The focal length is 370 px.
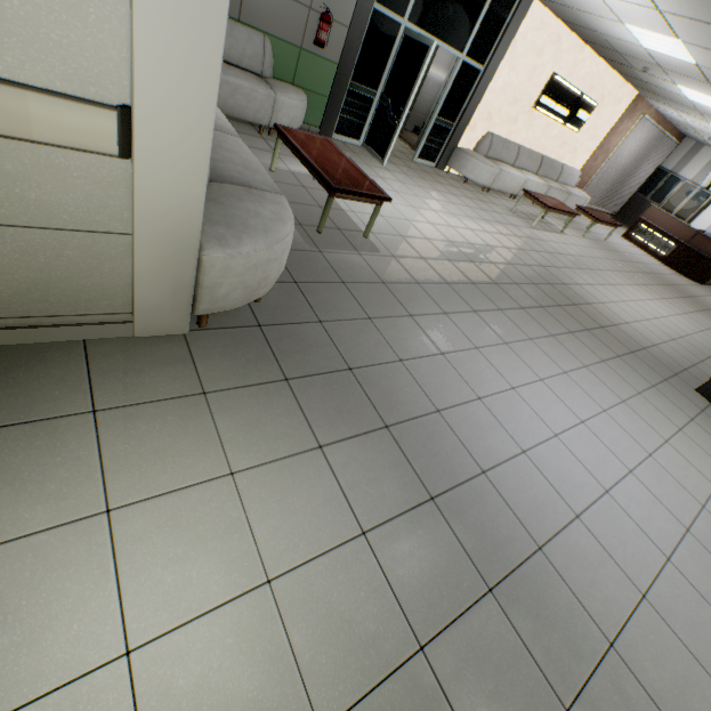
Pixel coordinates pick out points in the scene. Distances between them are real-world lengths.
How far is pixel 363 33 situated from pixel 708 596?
8.05 m

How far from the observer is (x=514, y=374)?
3421 millimetres

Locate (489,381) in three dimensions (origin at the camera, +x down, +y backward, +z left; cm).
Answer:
(22, -318, -116)

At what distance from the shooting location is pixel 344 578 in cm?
163

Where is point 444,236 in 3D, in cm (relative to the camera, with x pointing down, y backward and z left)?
(-178, -545, -133)

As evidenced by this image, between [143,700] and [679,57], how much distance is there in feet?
32.1

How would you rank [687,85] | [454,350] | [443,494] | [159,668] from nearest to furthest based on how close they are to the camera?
[159,668], [443,494], [454,350], [687,85]

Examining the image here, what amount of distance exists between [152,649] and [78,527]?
0.52 metres

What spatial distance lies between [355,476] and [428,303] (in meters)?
2.26

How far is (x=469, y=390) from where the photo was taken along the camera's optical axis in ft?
9.76

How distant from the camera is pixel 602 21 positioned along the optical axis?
6.22m

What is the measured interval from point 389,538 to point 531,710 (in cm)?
86

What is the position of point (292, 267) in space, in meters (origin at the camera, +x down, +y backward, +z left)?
(-0.79, -3.25, 0.56)

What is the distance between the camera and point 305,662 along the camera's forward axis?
4.53 feet

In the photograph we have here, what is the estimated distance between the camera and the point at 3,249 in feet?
4.91

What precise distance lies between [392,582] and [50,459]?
1574 millimetres

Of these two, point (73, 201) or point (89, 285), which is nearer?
point (73, 201)

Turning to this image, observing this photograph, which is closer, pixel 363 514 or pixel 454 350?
pixel 363 514

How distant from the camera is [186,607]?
53.4 inches

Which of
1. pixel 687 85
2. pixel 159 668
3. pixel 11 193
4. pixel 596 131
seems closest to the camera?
pixel 159 668

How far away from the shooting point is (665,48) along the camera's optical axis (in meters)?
5.94

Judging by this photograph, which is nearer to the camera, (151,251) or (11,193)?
(11,193)

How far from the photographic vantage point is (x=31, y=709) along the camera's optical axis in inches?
41.9
